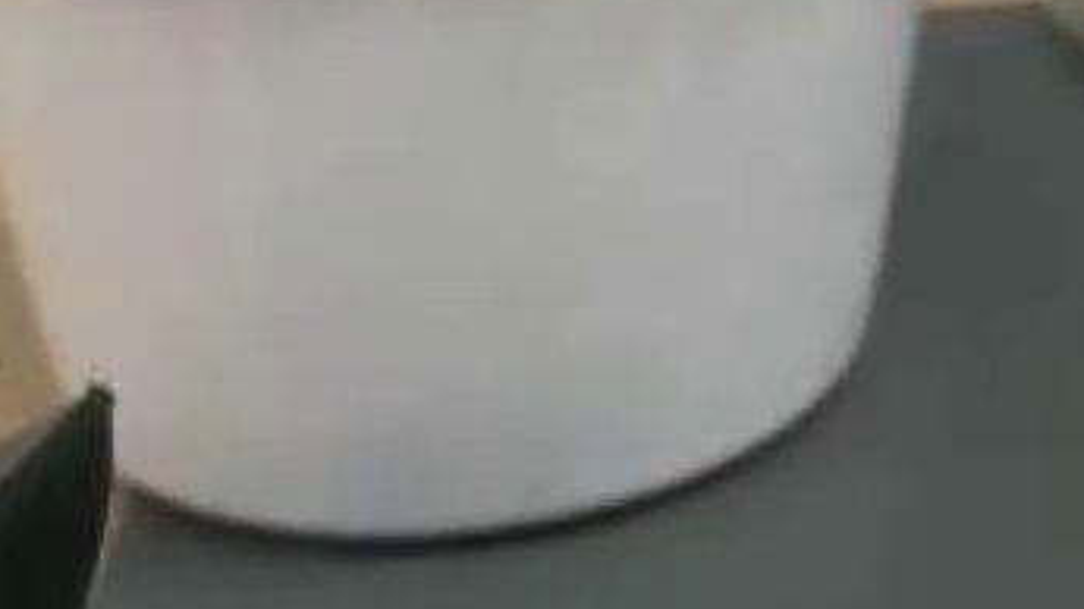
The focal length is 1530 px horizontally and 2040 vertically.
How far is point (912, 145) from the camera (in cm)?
45.2
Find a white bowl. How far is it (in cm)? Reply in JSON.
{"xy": [435, 86], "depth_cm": 24.6}
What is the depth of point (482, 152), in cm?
25.2
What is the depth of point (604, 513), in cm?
29.5
